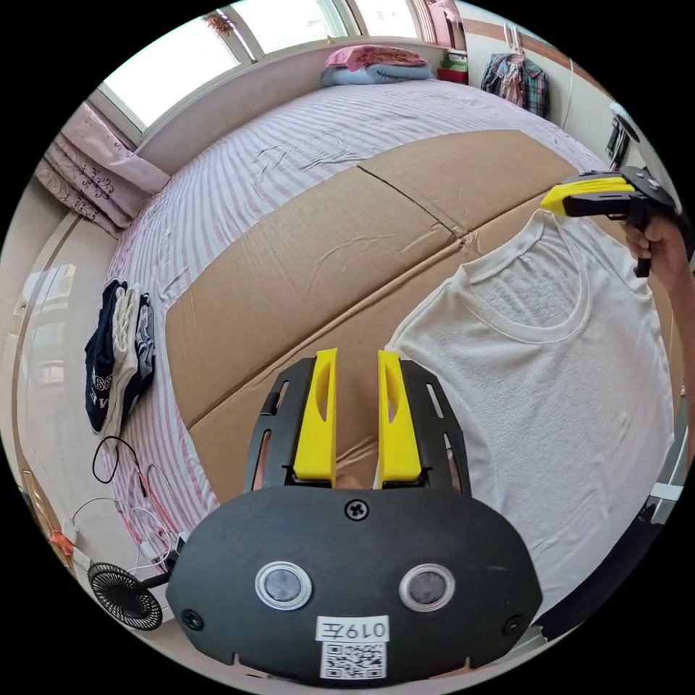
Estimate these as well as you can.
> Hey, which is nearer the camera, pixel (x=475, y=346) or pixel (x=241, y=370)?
pixel (x=475, y=346)
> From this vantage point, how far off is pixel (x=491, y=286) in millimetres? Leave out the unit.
253
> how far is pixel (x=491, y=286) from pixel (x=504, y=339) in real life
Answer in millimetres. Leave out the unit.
84
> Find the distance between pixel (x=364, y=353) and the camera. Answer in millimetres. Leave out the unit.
281
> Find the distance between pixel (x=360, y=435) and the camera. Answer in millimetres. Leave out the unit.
260
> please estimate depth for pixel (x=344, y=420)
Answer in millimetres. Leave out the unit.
269
